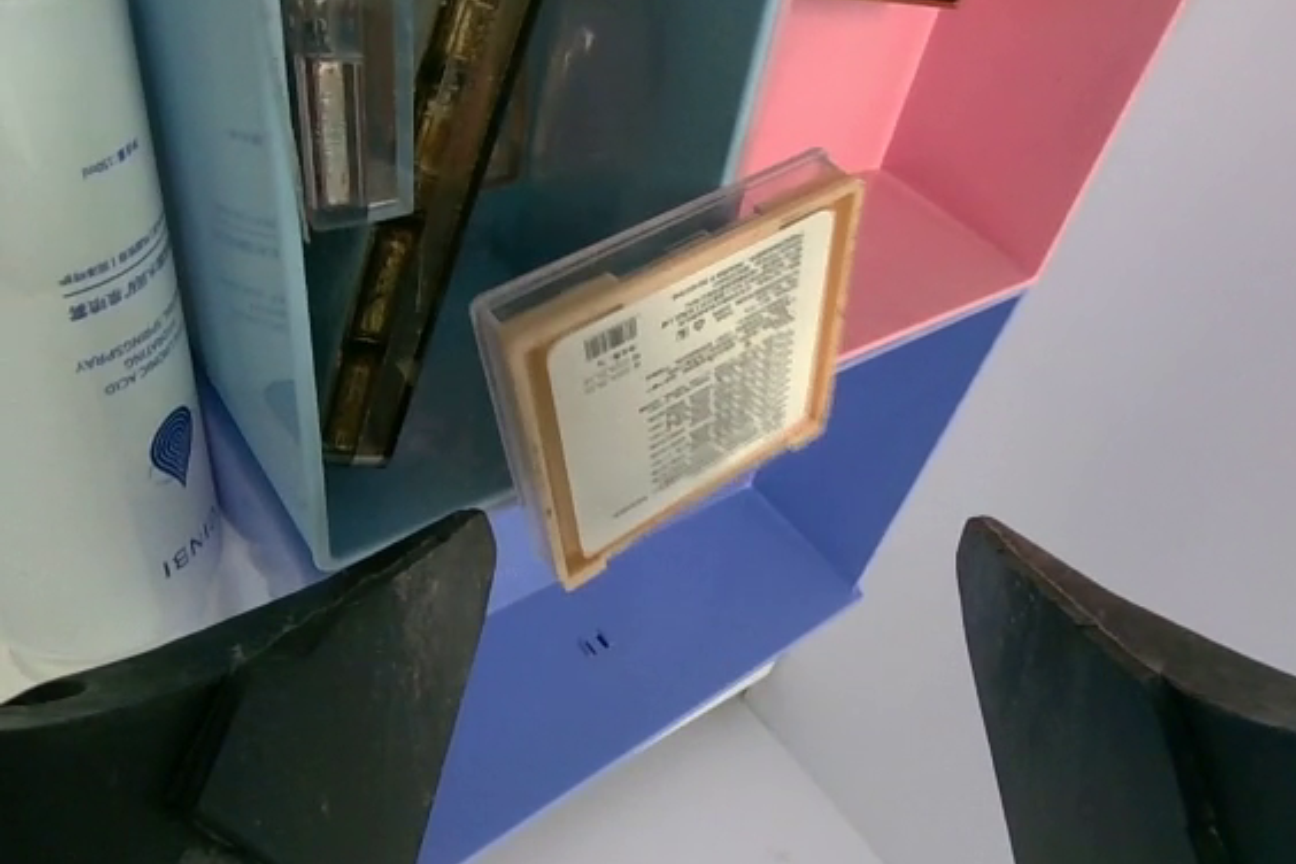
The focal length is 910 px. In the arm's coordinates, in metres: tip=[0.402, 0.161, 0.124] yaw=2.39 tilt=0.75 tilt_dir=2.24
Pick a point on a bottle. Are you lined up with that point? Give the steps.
Bottle: at (109, 513)
Spot straight below the gripper: (628, 440)
Gap right in the picture ≈ -0.074 m
Gap up in the picture ≈ 0.002 m
Picture right, in the arm's axes = (cos(yaw), sin(yaw)) = (cos(2.39), sin(2.39)) = (-0.731, 0.683)
Picture up, in the arm's axes = (-sin(yaw), cos(yaw)) = (-0.683, -0.731)
Move = gap right · picture right + gap up · picture up = -0.074 · (-0.731, 0.683) + 0.002 · (-0.683, -0.731) = (0.053, -0.052) m
Target = tip + move = (0.402, 0.161) + (0.053, -0.052) = (0.455, 0.109) m
Distance to move = √(0.053² + (-0.052)²) = 0.074 m
Lined up (within 0.02 m)? 0.074 ≥ 0.02, so no
